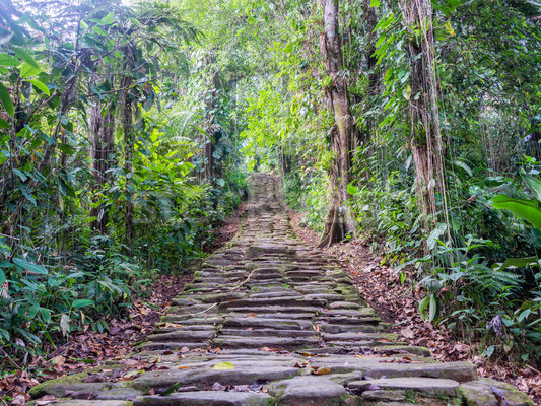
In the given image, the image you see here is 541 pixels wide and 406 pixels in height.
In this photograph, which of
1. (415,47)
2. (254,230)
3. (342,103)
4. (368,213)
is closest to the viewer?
(415,47)

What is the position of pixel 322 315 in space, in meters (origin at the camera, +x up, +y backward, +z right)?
(-1.22, -3.99, 0.56)

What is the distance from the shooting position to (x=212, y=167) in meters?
11.4

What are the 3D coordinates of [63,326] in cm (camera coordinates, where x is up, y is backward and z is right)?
(-98, -292, -165)

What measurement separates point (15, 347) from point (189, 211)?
425 cm

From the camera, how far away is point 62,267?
3464 millimetres

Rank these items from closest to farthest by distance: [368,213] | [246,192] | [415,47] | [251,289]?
[415,47] < [251,289] < [368,213] < [246,192]

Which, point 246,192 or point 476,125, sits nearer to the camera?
point 476,125

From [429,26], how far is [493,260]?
2.58 metres

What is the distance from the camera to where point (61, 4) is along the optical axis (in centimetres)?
375

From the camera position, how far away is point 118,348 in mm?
3416

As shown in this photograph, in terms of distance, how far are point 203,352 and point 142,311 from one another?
1.47 m

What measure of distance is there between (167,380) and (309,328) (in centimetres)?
167

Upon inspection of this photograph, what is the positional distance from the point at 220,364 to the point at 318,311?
68.9 inches

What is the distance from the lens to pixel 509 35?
469 centimetres

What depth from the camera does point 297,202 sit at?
14209mm

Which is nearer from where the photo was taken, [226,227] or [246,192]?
[226,227]

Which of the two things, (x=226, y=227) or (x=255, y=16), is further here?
(x=226, y=227)

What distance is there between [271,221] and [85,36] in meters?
8.75

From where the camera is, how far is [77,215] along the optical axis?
396 centimetres

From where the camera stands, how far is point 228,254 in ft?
22.8

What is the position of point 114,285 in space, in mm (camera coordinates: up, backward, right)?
(-826, -3662, -1562)

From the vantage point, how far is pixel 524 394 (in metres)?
2.15
